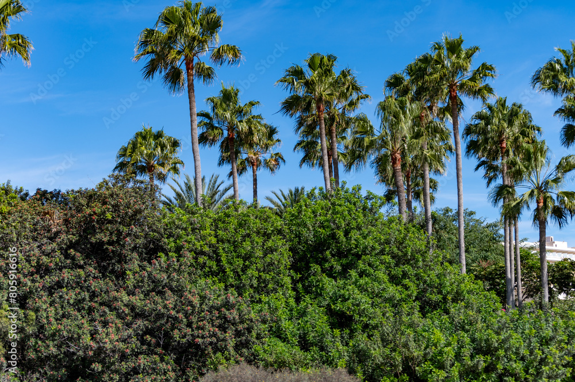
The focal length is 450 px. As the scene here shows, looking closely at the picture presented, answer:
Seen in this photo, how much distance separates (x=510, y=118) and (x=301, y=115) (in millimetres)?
12959

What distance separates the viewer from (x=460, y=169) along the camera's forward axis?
81.7 feet

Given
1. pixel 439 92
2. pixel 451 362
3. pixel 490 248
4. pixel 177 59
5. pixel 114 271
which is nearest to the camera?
pixel 451 362

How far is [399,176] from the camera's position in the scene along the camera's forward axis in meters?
23.1

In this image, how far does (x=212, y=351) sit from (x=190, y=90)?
1272cm

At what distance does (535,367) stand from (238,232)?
25.5ft

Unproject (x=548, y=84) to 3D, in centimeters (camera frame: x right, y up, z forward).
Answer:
(1452, 596, 2523)

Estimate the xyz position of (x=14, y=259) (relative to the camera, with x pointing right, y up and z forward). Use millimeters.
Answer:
(-6323, -1599, 10500)

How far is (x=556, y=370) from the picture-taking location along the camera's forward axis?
28.0 feet

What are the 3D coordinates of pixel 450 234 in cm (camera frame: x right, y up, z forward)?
(1300, -348, 3612)

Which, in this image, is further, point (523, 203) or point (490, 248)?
point (490, 248)

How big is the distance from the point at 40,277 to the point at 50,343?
6.12 feet

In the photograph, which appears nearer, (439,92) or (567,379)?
(567,379)

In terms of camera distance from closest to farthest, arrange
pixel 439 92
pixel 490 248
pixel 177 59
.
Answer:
pixel 177 59
pixel 439 92
pixel 490 248

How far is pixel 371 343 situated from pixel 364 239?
160 inches

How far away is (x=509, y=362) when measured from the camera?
8.67m

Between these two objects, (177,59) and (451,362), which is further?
(177,59)

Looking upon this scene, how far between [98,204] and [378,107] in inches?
639

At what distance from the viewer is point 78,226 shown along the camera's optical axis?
38.0 ft

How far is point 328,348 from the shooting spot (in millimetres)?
10250

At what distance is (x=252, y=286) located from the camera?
12.2 meters

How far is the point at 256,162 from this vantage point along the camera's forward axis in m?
33.5

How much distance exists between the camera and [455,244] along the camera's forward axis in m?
36.2
